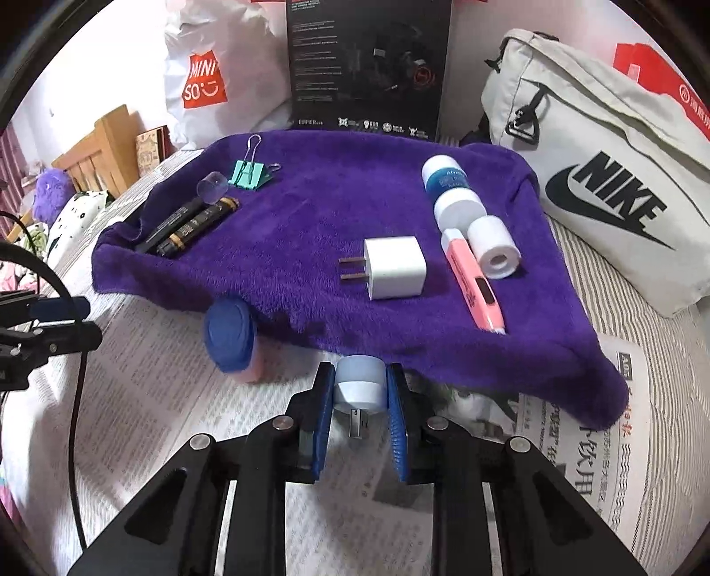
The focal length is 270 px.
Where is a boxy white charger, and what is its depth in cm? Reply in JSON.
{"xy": [395, 268], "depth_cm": 13.3}
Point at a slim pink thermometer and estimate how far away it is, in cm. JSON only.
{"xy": [475, 288], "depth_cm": 13.7}
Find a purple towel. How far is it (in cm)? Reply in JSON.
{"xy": [311, 195], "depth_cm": 21.6}
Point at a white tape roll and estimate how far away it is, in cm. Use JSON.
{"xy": [495, 248], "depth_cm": 14.3}
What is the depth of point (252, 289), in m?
0.113
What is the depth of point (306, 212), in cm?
20.2
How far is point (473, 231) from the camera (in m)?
0.160
